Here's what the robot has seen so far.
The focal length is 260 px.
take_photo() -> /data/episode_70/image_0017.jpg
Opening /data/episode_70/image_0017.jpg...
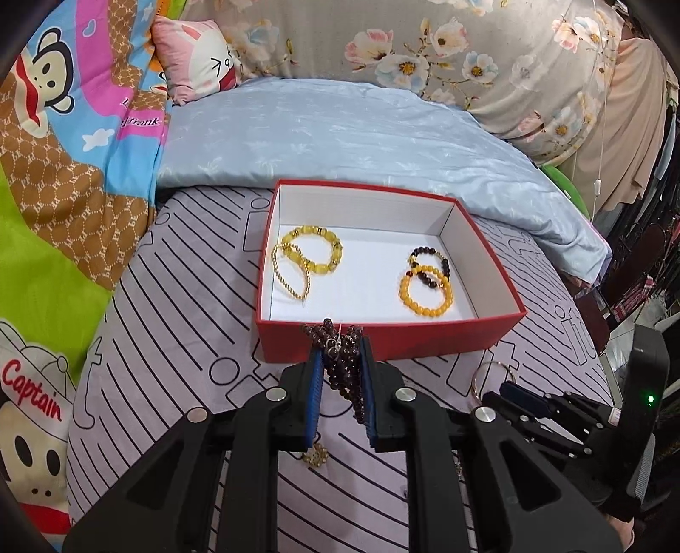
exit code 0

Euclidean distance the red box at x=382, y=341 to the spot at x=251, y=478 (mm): 148
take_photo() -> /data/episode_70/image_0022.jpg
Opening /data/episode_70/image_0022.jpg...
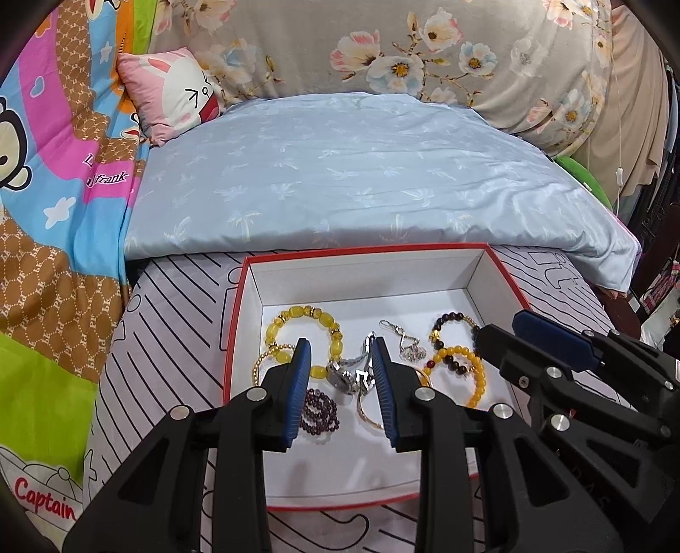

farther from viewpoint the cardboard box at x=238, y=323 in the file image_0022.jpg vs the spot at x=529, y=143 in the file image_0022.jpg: spot at x=529, y=143 in the file image_0022.jpg
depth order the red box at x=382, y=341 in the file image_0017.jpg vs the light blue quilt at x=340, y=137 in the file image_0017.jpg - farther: light blue quilt
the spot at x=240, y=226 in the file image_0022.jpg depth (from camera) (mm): 282
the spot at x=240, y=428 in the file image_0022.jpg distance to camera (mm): 60
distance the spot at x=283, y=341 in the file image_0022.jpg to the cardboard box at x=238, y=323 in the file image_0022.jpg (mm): 61
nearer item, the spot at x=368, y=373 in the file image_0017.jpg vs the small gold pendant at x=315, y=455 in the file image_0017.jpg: spot at x=368, y=373 in the file image_0017.jpg
